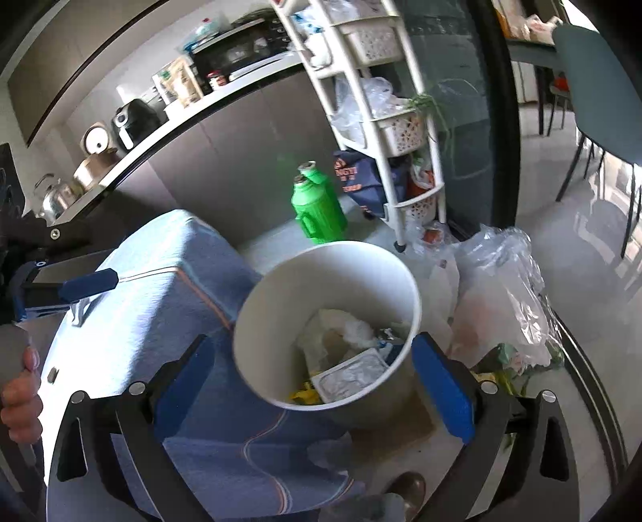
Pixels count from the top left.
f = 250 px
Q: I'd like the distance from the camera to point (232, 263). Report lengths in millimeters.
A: roughly 290 mm
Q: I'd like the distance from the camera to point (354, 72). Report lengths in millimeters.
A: roughly 451 mm
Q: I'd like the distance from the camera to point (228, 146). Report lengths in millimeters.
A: roughly 930 mm
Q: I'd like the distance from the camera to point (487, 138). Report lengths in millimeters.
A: roughly 416 mm
